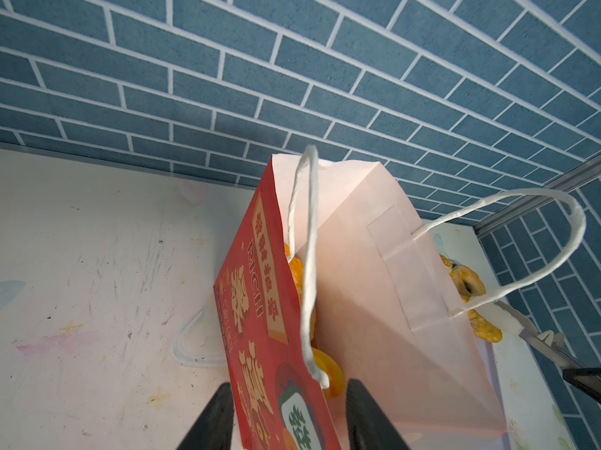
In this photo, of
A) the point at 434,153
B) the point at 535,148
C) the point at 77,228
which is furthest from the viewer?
the point at 535,148

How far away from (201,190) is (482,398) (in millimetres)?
461

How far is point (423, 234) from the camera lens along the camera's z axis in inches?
8.30

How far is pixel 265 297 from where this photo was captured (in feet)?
0.571

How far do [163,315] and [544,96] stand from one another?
0.695m

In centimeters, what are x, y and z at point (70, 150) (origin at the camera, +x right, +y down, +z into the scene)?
(-37.7, -11.4, 40.6)

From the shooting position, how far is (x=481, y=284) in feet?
2.058

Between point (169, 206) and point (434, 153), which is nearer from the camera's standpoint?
point (169, 206)

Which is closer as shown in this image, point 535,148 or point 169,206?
point 169,206

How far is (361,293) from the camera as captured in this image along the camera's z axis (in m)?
0.265

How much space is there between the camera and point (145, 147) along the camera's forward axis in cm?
42.4

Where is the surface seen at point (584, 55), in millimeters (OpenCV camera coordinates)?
(414, -230, 414)

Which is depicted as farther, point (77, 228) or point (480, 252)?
point (480, 252)

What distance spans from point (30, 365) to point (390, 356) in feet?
1.302

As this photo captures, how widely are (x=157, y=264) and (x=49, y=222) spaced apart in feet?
0.504

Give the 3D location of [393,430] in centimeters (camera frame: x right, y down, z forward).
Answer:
(2.5, 5.3, 6.6)

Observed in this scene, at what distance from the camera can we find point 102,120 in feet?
1.231

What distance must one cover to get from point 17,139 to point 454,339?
61.4 cm

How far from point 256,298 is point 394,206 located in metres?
0.137

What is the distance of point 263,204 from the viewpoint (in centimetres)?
17.7

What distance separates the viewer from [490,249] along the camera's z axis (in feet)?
2.715

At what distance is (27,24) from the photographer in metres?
0.276

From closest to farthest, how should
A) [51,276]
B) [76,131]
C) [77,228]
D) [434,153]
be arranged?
[51,276] < [77,228] < [76,131] < [434,153]
